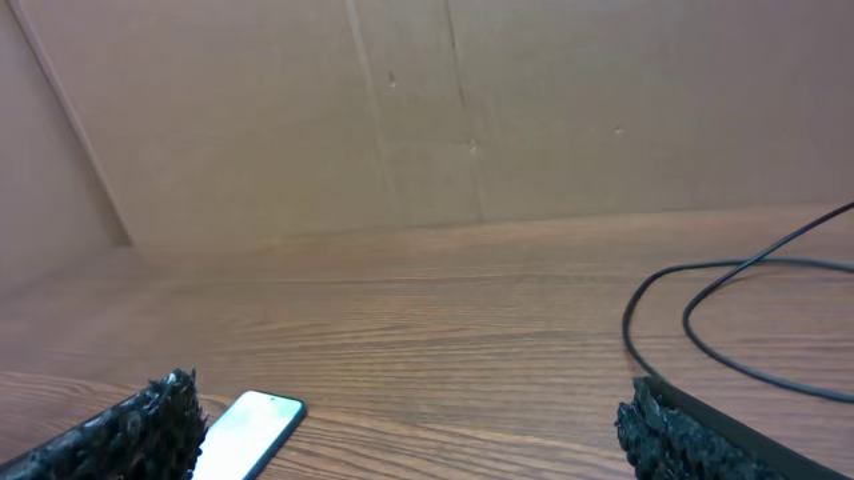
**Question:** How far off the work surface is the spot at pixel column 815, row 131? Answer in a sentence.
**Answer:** It's 3.3 inches up.

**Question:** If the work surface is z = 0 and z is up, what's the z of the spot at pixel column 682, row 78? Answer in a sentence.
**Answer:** It's 6.5 inches up.

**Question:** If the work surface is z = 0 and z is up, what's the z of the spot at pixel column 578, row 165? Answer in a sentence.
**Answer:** It's 3.0 inches up.

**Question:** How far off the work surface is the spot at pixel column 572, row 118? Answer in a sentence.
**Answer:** Its height is 5.4 inches.

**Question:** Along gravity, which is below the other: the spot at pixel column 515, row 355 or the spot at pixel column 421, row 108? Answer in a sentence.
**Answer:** It's the spot at pixel column 515, row 355.

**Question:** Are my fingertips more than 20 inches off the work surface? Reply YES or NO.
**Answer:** NO.

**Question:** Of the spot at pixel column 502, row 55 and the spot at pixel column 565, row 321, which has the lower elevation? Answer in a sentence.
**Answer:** It's the spot at pixel column 565, row 321.

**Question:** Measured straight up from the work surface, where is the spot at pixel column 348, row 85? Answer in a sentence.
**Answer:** Its height is 9.3 inches.

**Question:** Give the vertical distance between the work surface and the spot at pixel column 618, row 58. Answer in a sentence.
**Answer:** Its height is 7.9 inches.

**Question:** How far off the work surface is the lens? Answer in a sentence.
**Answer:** The camera is at 10.3 inches.

